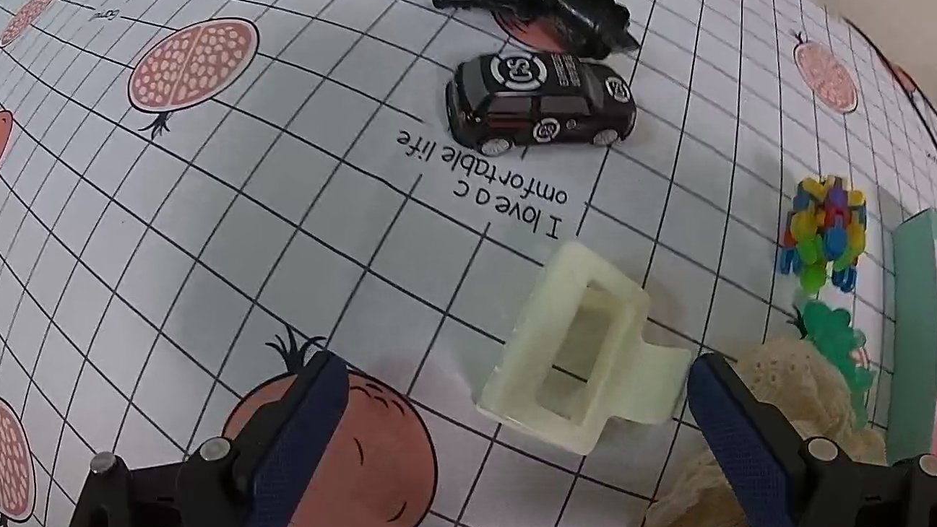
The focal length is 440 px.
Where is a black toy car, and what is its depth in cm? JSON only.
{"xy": [542, 104], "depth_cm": 14.6}
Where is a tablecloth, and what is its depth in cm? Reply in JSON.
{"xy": [243, 201], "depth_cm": 13.8}
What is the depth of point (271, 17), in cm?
17.3
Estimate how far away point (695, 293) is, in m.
0.157
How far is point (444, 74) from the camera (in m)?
0.174
